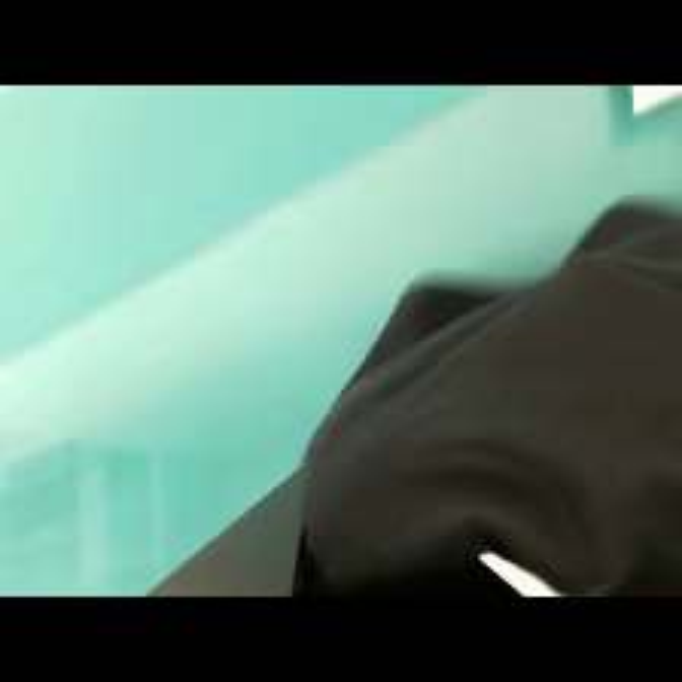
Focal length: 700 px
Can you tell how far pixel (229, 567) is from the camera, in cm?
I'd estimate 11.4 centimeters.

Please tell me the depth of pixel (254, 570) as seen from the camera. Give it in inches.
4.4 inches.

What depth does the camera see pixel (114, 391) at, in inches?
Estimated at 24.1 inches.

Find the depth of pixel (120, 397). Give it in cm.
Estimated at 60.8 centimeters.

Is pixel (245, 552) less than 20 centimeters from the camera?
yes

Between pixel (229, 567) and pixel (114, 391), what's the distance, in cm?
Estimated: 52.1 centimeters.

